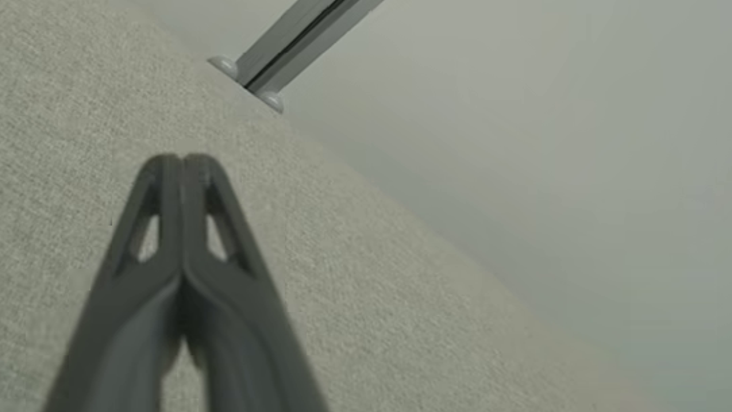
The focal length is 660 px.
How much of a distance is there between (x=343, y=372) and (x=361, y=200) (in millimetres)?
160

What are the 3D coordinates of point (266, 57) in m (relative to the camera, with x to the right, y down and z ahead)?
(-0.107, -0.164, 0.718)

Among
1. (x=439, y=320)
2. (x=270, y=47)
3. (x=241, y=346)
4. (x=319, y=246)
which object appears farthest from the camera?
(x=270, y=47)

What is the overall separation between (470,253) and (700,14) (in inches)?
14.83

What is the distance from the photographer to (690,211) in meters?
0.90

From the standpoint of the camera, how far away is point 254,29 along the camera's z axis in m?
0.69

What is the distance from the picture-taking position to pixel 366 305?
36.6 centimetres

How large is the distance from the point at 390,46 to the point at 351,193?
0.33m

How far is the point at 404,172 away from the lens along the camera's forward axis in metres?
0.84

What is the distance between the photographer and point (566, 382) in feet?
1.73

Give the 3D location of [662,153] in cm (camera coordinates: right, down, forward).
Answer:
(32.5, -6.3, 83.8)

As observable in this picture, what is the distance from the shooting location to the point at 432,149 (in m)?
0.82

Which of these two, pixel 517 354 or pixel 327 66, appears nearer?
pixel 517 354

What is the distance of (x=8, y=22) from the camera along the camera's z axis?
277 mm

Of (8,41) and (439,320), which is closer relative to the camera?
(8,41)

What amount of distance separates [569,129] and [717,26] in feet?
0.56

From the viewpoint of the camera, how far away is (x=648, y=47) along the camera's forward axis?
2.455 ft

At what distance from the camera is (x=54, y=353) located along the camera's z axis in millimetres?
202

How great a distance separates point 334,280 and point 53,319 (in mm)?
170

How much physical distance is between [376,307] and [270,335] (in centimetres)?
30.2

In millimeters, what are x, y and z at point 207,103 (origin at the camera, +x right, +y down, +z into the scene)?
(-91, -59, 373)

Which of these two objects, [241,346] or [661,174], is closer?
[241,346]

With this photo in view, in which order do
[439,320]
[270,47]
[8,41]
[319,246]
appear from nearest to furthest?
[8,41] < [319,246] < [439,320] < [270,47]
